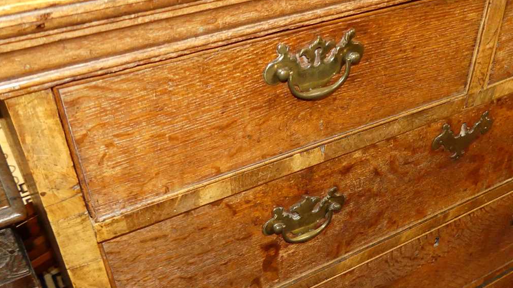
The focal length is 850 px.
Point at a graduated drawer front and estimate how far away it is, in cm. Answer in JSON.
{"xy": [372, 202], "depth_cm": 108.4}
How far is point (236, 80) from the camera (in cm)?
85.2
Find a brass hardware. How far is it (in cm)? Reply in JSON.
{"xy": [314, 66], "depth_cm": 88.2}
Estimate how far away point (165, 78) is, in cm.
81.2
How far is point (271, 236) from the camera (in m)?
1.005
